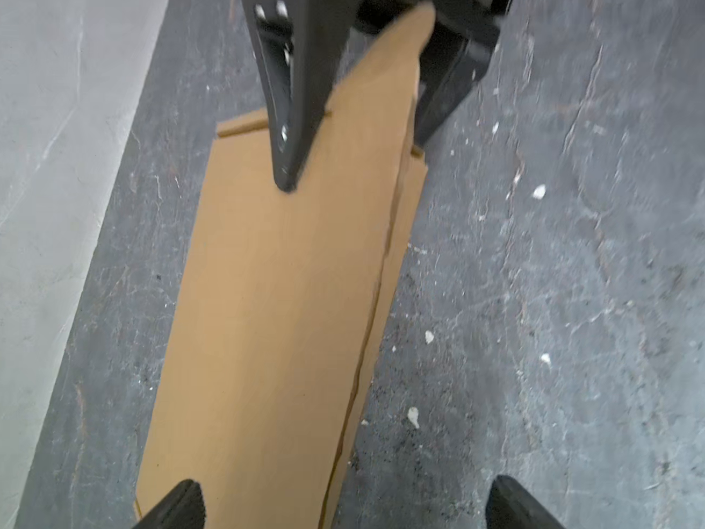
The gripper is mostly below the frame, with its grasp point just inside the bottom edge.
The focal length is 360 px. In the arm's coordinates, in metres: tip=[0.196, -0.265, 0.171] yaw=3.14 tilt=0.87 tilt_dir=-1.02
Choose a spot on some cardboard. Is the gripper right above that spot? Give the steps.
Cardboard: pixel (293, 259)
Spot straight below the gripper: (477, 437)
Error right in the image ≈ -0.041 m
Error up in the image ≈ 0.078 m
Image right, in the arm's axes = (cos(yaw), sin(yaw)) = (cos(3.14), sin(3.14)) = (-1.000, 0.002)
Image up, in the arm's axes = (-sin(yaw), cos(yaw)) = (-0.002, -1.000)
Move = error right × image right + error up × image up = -0.041 × (-1.000, 0.002) + 0.078 × (-0.002, -1.000) = (0.041, -0.078) m
New position = tip + move = (0.196, -0.265) + (0.041, -0.078) = (0.237, -0.343) m
Distance to move = √(0.041² + (-0.078)²) = 0.088 m
Lined up (within 0.02 m)? 0.088 ≥ 0.02, so no
